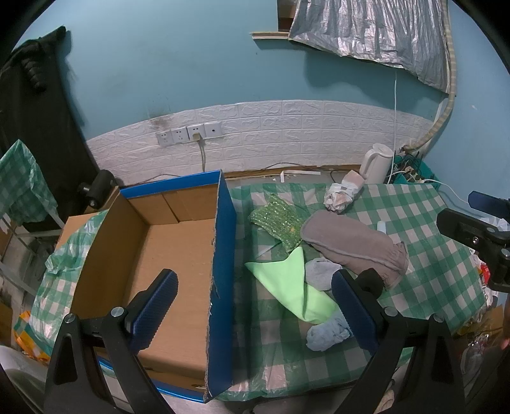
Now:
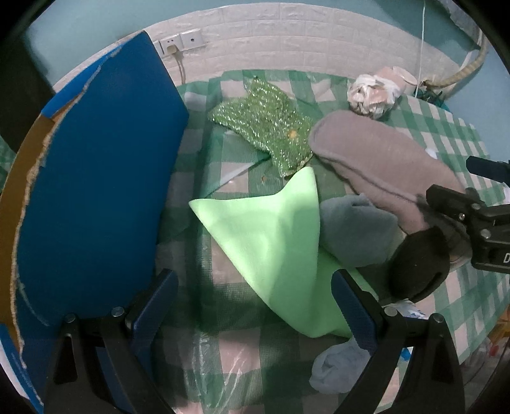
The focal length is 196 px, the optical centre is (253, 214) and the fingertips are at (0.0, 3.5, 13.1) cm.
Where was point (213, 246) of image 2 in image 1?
[257, 283]
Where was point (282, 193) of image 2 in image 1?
[287, 260]
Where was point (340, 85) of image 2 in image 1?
[321, 190]
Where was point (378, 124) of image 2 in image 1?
[339, 217]
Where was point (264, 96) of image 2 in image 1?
[277, 206]
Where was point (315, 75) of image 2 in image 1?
[306, 186]
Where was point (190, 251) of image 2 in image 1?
[244, 286]
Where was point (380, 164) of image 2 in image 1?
[337, 241]
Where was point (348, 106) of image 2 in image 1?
[324, 207]
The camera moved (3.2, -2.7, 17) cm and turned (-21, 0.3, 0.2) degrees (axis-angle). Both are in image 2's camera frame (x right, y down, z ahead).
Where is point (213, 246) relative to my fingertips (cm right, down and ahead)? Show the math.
In image 1: (257, 283)
Lens distortion: small
With the camera's turn undone = (257, 283) rotated by (21, -0.3, -0.2) degrees = (256, 208)
Shift in x = 256 - 213 = 43 px
Pixels from centre = 256 - 253 = 3 px
Depth = (focal length × move right - pixels from centre × move ahead) / shift = (196 × 3.2 - 3 × 17) / 43 = (627.2 - 51) / 43 = 576.2 / 43 = 13.4 cm
Right of the camera = (x - centre x) × depth / focal length = (213 - 253) × 13.4 / 196 = -2.7 cm
Down from the camera = (y - centre y) × depth / focal length = (246 - 214) × 13.4 / 196 = 2.2 cm
From the fingertips = (right, down, depth) - fingertips = (-2.7, 2.2, 13.4) - (0.0, 3.5, 13.1) = (-2.7, -1.3, 0.3) cm
Between the fingers? maybe
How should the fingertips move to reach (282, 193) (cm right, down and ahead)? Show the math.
In image 1: (287, 260)
Lens distortion: small
With the camera's turn undone = (287, 260) rotated by (21, -0.3, -0.2) degrees = (285, 187)
Shift in y = 187 - 193 = -6 px, too small to triangulate
Estimated depth ≈ 15.0 cm
Right of the camera = (x - centre x) × depth / focal length = (282 - 253) × 15.0 / 196 = 2.2 cm
Down from the camera = (y - centre y) × depth / focal length = (193 - 214) × 15.0 / 196 = -1.6 cm
From the fingertips = (right, down, depth) - fingertips = (2.2, -1.6, 15.0) - (0.0, 3.5, 13.1) = (2.2, -5.1, 1.9) cm
Between the fingers? no
